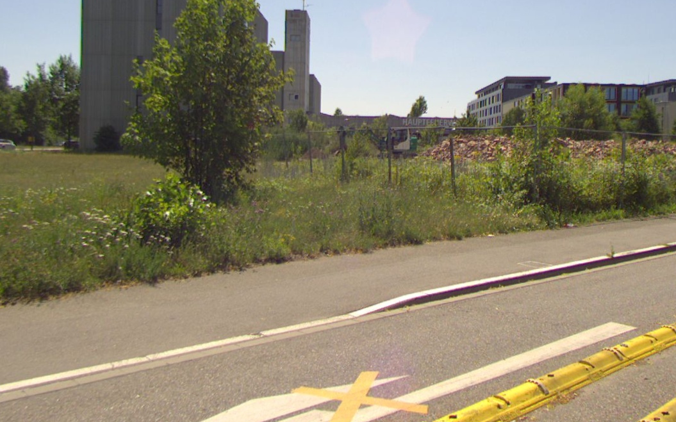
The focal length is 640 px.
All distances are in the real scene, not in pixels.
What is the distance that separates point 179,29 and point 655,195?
12884 millimetres

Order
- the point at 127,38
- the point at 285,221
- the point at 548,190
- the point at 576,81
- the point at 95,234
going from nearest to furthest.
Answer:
the point at 95,234
the point at 285,221
the point at 548,190
the point at 576,81
the point at 127,38

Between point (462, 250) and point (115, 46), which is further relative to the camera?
point (115, 46)

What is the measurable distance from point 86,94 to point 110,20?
9435 millimetres

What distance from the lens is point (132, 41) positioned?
78507mm

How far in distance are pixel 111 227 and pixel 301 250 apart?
96.3 inches

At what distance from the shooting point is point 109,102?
7937cm

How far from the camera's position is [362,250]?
29.9 ft

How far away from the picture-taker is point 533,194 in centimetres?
1323

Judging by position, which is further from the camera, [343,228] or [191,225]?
[343,228]

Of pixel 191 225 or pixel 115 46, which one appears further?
pixel 115 46

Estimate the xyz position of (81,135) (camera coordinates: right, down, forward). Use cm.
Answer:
(-3221, -917, 7986)

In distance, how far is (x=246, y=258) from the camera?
791 centimetres

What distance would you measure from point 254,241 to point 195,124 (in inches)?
312

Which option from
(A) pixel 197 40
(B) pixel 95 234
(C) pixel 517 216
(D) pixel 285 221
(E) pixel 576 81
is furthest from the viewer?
(E) pixel 576 81

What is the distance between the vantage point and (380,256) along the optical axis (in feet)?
28.3

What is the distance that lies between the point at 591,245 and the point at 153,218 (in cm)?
665

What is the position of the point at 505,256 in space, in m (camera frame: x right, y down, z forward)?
(2.33, 0.60, 8.86)

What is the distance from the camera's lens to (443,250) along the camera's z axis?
368 inches

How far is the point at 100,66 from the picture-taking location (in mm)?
78979

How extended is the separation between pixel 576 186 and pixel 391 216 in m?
6.17

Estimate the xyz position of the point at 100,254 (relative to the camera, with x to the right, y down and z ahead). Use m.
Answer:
(-2.64, 0.46, 7.18)

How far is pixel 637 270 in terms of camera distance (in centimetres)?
847
